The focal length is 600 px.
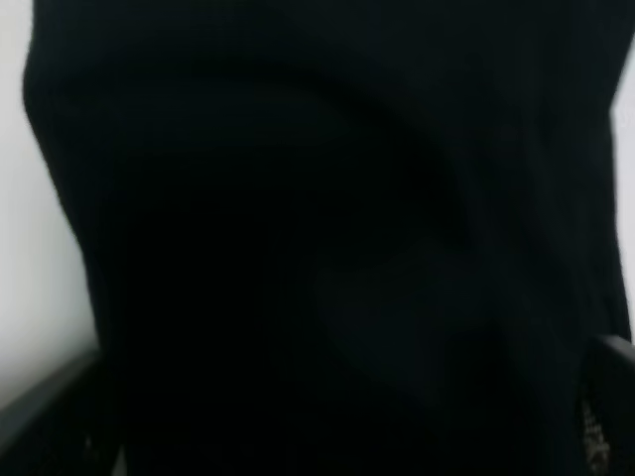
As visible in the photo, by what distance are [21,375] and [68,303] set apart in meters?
0.018

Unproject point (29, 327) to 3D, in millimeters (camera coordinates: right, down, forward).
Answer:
(-64, 21, 135)

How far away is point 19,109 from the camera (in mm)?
139

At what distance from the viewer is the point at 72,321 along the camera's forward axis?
0.140 metres

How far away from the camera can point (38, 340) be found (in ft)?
0.445

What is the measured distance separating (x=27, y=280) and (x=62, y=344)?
16 mm

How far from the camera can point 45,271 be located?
13.8 cm

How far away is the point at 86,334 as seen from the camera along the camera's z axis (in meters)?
0.141

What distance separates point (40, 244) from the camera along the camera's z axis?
5.44 inches

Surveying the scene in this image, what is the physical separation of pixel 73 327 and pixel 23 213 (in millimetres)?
28

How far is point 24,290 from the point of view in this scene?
13.6 cm

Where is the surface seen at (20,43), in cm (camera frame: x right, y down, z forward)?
(-6.9, -4.4, 14.1)

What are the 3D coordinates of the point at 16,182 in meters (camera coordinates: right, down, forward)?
(-0.068, -0.012, 0.137)

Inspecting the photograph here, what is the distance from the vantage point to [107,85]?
135 mm

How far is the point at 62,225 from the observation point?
14.1cm
